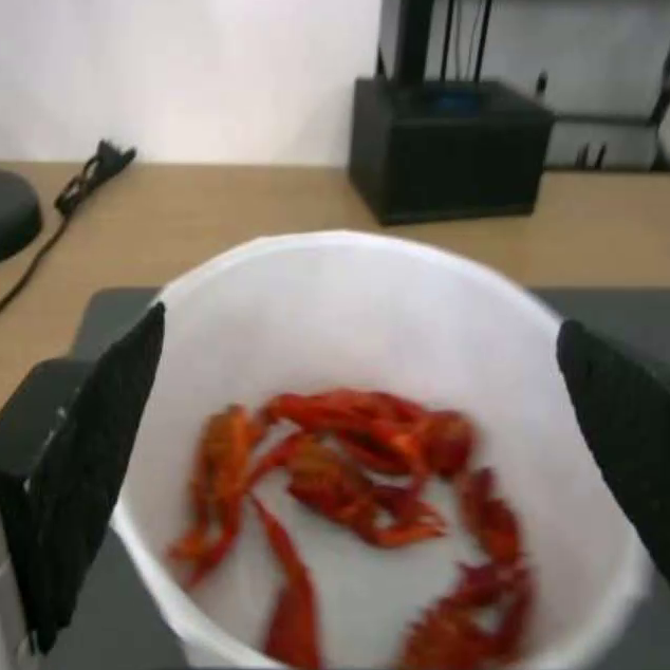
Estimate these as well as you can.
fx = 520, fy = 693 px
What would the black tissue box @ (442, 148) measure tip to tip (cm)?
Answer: I'd say 22 cm.
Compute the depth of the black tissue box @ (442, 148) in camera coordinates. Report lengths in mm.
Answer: Roughly 551 mm from the viewpoint.
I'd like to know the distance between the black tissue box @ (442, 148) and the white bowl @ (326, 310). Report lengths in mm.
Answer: Around 287 mm, point to point.
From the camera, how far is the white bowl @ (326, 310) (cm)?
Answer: Approximately 34 cm.
